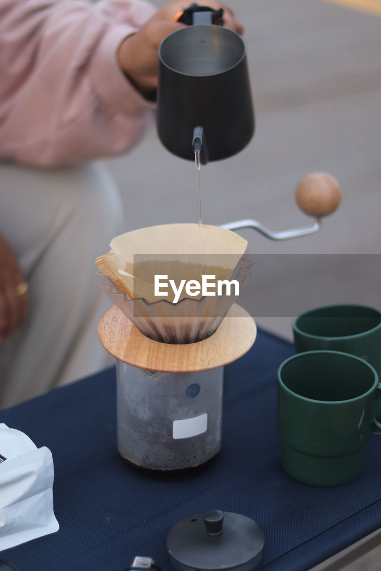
### Guess how far the black gooseneck kettle at (204, 92) is from the lens. (Unit: m) No need to be exact. Format: JSON
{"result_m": 0.81}

### Please report the distance between the lens and the hand grinder crank arm at (308, 201). (Unit: m) No need to be exact. Format: JSON
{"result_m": 0.90}

### I want to know how far the point at (115, 320) is from the camera. (Unit: m) No need to be exact. Format: JSON
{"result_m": 0.77}

### Report the depth value at the kettle spout at (199, 144). (Unit: m) No need to be exact. Format: JSON
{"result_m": 0.79}

### Need depth of the wooden surface at (177, 354) from the camera. (Unit: m) No need to be exact. Format: JSON
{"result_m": 0.73}

### The point at (88, 403) and the hand grinder crank arm at (308, 201): distance, in m? No need to be exact. Format: JSON
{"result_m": 0.27}

